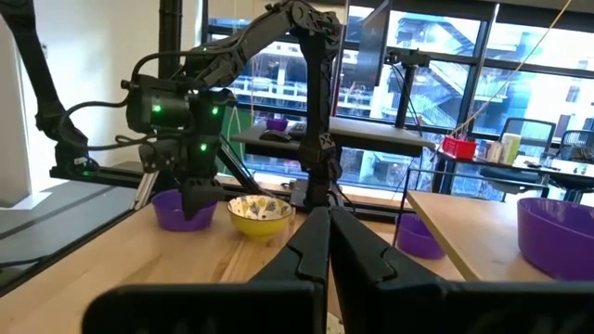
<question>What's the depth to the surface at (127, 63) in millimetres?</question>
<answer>Approx. 3146 millimeters</answer>
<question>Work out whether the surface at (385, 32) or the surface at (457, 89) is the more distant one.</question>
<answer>The surface at (457, 89)</answer>
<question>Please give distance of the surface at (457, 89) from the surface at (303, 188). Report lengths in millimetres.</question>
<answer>Approx. 3244 millimeters</answer>
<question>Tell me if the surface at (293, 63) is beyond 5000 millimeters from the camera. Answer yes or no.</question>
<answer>No</answer>
